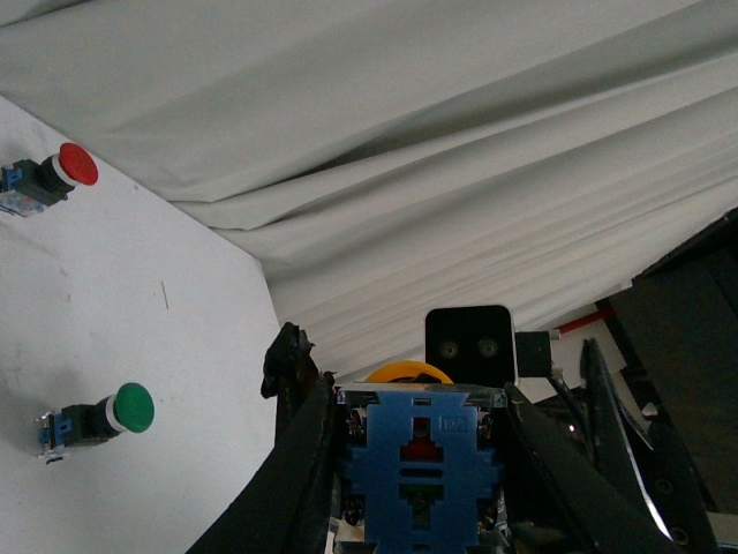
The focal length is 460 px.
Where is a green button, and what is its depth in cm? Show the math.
Pixel: (132, 404)
Edge pixels: (133, 383), (133, 432)
Span in pixels = 432 − 383 = 49 px
True span ≈ 3.5 cm
Distance = focal length × true span / span in pixels = 460 × 3.5 / 49 = 32.9 cm
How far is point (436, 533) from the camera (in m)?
0.082
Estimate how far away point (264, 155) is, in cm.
59.5
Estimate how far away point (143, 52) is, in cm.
41.1
